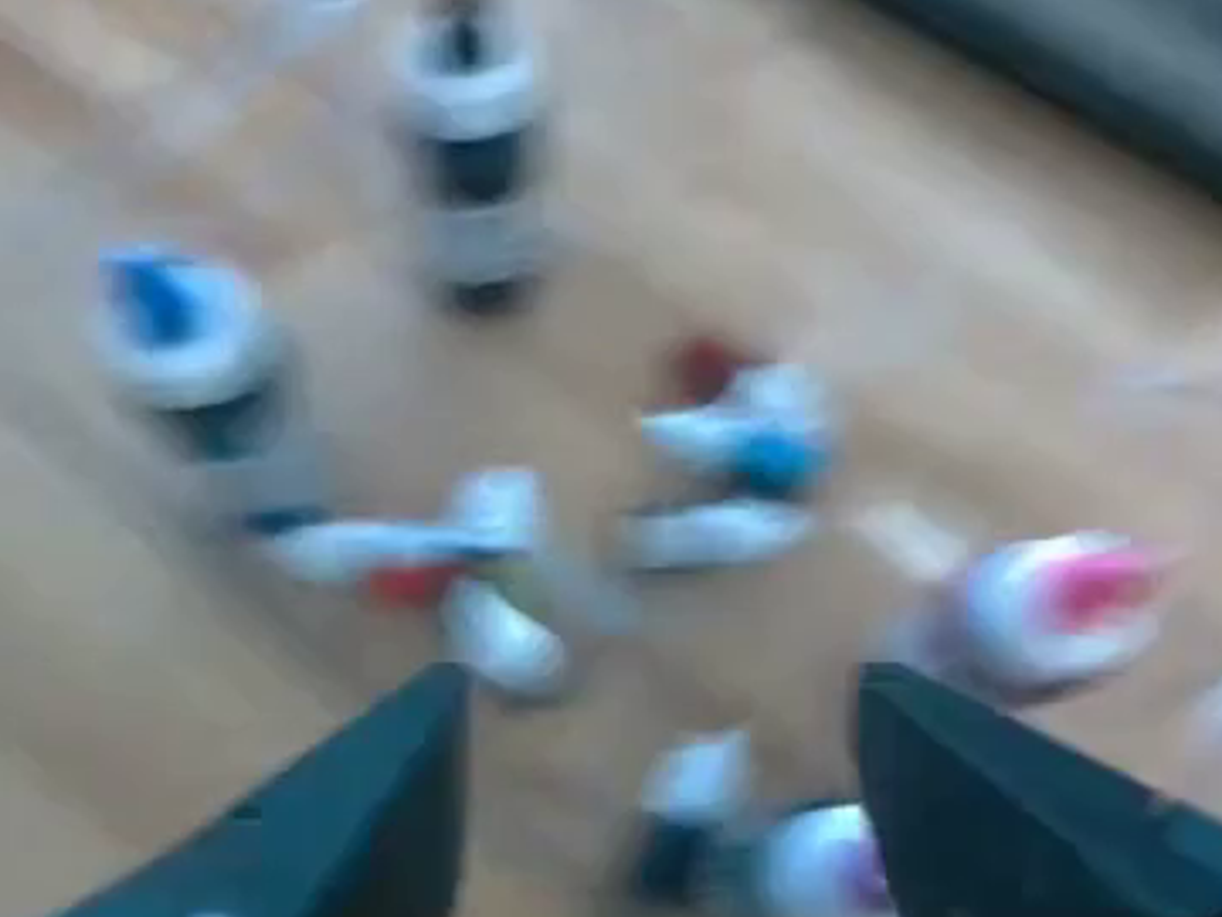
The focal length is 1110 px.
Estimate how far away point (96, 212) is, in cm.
34.3
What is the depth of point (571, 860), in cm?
29.0
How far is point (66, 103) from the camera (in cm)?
35.5
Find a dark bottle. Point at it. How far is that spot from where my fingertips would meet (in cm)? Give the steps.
Where the fingertips would meet: at (692, 727), depth ≈ 10.9 cm
Dark bottle: at (470, 76), depth ≈ 26.2 cm
Ahead = object depth − fingertip depth = 26.2 − 10.9 = 15.3 cm
Right of the fingertips ≈ -3.8 cm
Down from the fingertips ≈ -12.8 cm
Total distance = √(ahead² + right² + down²) = √(15.3² + (-3.8)² + (-12.8)²) = 20.3 cm
